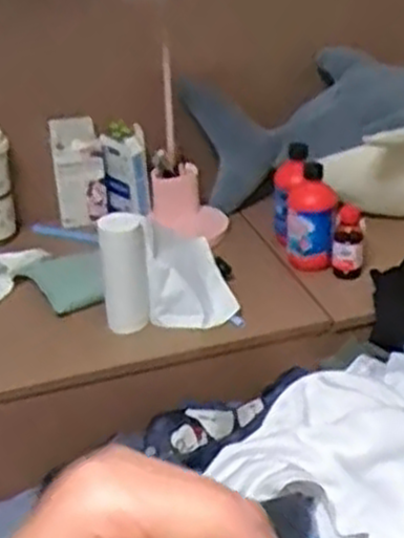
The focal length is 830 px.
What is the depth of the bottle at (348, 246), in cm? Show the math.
Edges: (348, 203), (347, 279)
Actual size ≈ 11.4 cm
Size in the image = √((348 − 347)² + (279 − 203)²) = 76 px
Distance from the camera = focal length × actual size / size in the image = 830 × 11.4 / 76 = 124.5 cm
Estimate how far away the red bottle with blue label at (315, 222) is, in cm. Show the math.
Edges: (315, 161), (310, 271)
Actual size ≈ 16.6 cm
Size in the image = √((315 − 310)² + (271 − 161)²) = 110 px
Distance from the camera = focal length × actual size / size in the image = 830 × 16.6 / 110 = 125.3 cm
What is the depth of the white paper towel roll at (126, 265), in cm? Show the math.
Edges: (118, 212), (127, 334)
Actual size ≈ 17.0 cm
Size in the image = √((127 − 118)² + (334 − 212)²) = 122 px
Distance from the camera = focal length × actual size / size in the image = 830 × 17.0 / 122 = 115.7 cm
